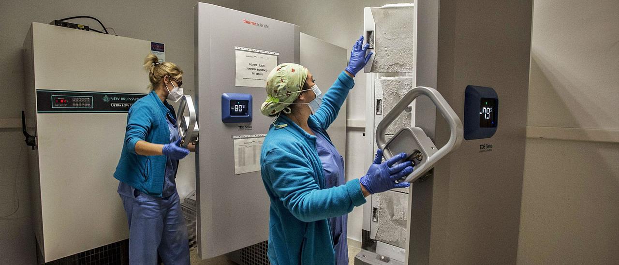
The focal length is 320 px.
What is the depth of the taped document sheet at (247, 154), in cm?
198.4
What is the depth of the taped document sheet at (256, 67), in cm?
195.4
